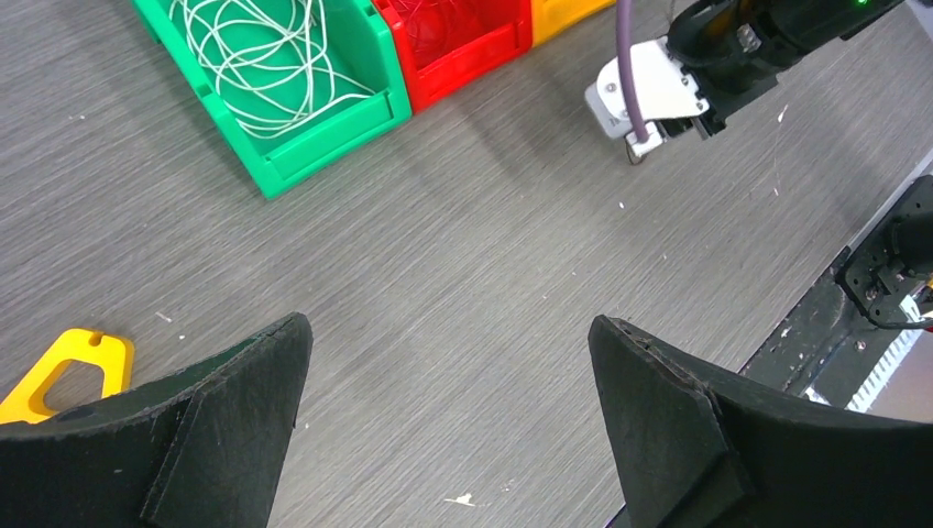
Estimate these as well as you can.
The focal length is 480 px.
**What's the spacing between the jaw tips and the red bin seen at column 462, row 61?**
26.5 centimeters.

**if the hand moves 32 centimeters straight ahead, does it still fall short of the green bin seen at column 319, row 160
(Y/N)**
N.

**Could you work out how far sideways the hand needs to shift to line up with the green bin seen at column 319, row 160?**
Left by 9.6 centimeters.

